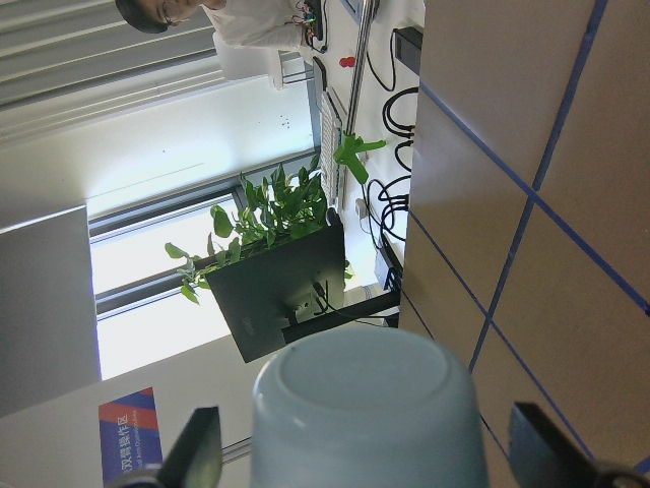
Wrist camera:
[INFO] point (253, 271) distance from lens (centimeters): 102.6
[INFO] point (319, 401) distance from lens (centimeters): 11.5
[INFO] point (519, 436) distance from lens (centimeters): 12.5
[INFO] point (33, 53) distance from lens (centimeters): 302.0
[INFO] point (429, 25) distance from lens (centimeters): 56.2
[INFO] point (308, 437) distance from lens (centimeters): 11.0
